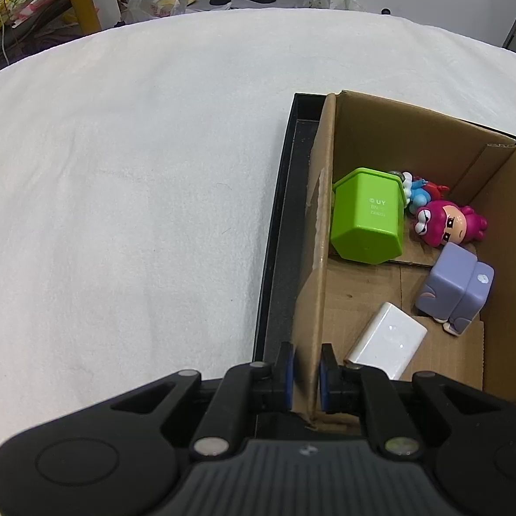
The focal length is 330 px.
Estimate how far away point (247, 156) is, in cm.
30.4
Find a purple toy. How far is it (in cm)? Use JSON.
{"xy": [455, 282], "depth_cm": 20.3}
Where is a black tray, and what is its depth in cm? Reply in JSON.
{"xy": [274, 252], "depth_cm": 26.1}
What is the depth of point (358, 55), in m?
0.392
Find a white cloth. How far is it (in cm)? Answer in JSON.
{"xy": [114, 199], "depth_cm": 27.9}
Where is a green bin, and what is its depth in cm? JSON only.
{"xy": [367, 214], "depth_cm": 20.7}
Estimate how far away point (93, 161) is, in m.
0.297
